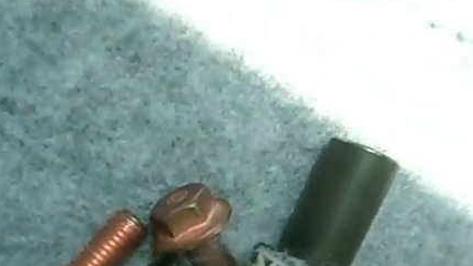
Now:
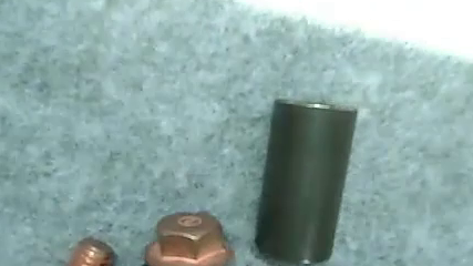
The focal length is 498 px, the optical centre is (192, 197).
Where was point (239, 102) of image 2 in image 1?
[298, 130]
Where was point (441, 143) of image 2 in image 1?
[444, 216]
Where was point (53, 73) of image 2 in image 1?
[148, 50]
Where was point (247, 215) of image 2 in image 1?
[274, 229]
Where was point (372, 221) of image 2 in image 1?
[373, 265]
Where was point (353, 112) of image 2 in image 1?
[393, 164]
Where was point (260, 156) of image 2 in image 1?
[300, 182]
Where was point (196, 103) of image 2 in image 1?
[263, 119]
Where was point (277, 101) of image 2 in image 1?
[333, 137]
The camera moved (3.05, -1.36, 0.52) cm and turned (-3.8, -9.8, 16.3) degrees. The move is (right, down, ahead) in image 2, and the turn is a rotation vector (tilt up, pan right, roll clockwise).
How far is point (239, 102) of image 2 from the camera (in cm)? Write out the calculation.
Match in image 1: (298, 130)
Lens distortion: small
Corrected for the turn = (298, 130) rotated by (3.8, 9.8, -16.3) degrees = (362, 51)
Disparity in x = 362 - 239 = 123 px
Pixels from centre = 362 - 192 = 170 px
Depth = (focal length * move right - pixels from centre * move ahead) / disparity = (498 * 3.05 - 170 * 0.52) / 123 = (1518.9 - 88.4) / 123 = 1430.5 / 123 = 11.6 cm
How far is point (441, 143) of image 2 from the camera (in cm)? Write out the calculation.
Match in image 1: (444, 216)
Lens distortion: small
Corrected for the turn = (444, 216) rotated by (3.8, 9.8, -16.3) degrees = (552, 91)
Disparity in x = 552 - 441 = 111 px
Pixels from centre = 552 - 192 = 360 px
Depth = (focal length * move right - pixels from centre * move ahead) / disparity = (498 * 3.05 - 360 * 0.52) / 111 = (1518.9 - 187.2) / 111 = 1331.7 / 111 = 12.0 cm
